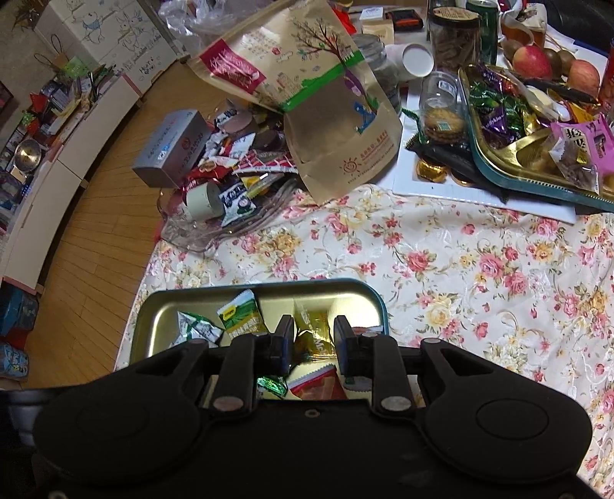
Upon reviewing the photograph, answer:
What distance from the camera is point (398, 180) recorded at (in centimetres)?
31.6

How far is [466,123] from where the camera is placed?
280 millimetres

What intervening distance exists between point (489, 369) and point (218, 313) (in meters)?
0.30

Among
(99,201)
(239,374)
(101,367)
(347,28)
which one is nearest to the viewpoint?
(239,374)

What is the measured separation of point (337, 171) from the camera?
0.32 metres

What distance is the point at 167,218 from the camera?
38.6cm

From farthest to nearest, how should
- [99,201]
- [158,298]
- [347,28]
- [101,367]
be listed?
[99,201], [101,367], [347,28], [158,298]

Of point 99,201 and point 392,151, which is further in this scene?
point 99,201

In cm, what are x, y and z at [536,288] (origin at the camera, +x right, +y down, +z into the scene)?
(23.2, 3.8, 23.0)

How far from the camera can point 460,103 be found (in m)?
0.31

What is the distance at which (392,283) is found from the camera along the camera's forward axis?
285 mm

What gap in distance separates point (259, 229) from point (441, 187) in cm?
22.0

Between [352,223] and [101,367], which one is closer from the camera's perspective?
[352,223]

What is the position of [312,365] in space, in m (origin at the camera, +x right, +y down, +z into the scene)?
(-0.002, 0.114, 0.271)

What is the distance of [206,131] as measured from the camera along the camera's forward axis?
1.426 ft

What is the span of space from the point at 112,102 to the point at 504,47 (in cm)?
207.0

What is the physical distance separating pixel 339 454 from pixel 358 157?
305 mm

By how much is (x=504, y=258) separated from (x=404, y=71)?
27.7cm

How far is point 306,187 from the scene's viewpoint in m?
0.35

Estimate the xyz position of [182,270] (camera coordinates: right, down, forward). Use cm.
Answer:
(-18.3, 2.5, 36.6)

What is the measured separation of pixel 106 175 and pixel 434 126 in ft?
5.57

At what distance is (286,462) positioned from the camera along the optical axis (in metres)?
0.04

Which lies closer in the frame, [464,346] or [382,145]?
[464,346]
